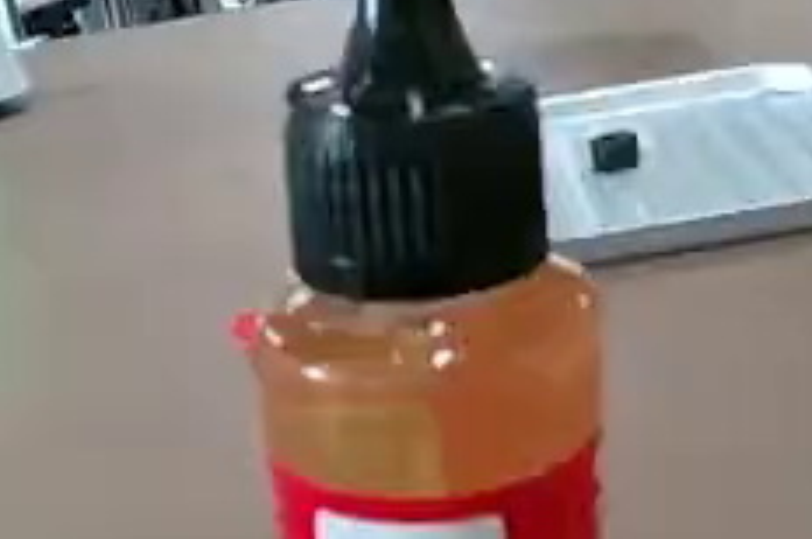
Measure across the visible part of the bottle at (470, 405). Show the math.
Physical size ≈ 2.9 cm
Edge pixels: (261, 407), (597, 404)
Size in pixels = sqrt((597 - 261)^2 + (407 - 404)^2) = 336 px
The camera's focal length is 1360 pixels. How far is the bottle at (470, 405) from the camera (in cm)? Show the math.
Distance from the camera = focal length * physical size / size in pixels = 1360 * 2.9 / 336 = 11.7 cm
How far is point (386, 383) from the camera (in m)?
0.109
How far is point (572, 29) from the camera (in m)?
1.050
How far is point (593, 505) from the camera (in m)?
0.123
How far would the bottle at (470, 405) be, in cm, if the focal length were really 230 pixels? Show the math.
Distance from the camera = focal length * physical size / size in pixels = 230 * 2.9 / 336 = 2.0 cm
